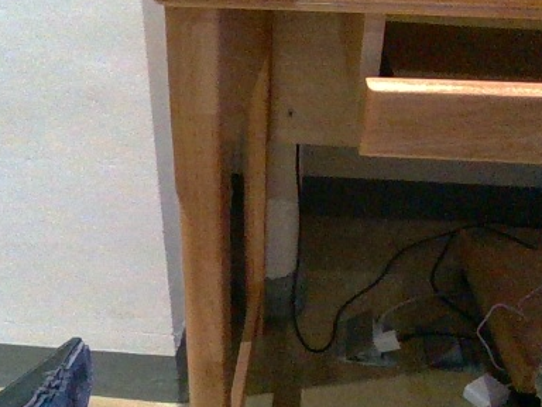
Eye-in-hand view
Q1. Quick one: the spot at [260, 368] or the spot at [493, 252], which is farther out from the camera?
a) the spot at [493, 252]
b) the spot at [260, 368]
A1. a

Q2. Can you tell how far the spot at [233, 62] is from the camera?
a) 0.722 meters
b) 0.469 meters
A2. b

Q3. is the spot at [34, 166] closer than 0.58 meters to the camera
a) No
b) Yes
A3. a

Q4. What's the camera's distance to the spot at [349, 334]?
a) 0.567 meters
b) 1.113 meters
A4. b

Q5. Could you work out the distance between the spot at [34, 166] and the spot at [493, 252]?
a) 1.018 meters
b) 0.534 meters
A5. a

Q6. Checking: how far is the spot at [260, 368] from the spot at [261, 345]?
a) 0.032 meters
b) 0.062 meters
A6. b

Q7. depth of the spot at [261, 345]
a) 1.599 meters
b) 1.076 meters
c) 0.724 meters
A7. b

